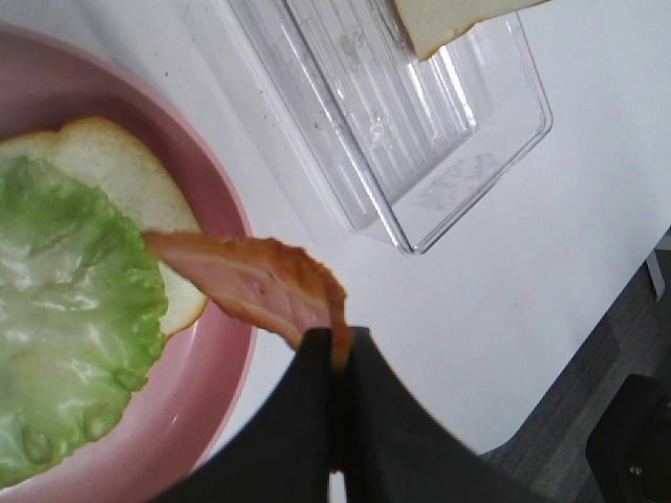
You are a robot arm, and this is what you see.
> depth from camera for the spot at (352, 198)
I'd estimate 0.297m.
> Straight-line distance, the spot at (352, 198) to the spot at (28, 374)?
Estimated: 0.177m.
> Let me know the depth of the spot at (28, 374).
Roughly 0.191m from the viewpoint.
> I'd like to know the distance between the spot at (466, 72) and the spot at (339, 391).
roughly 0.284m
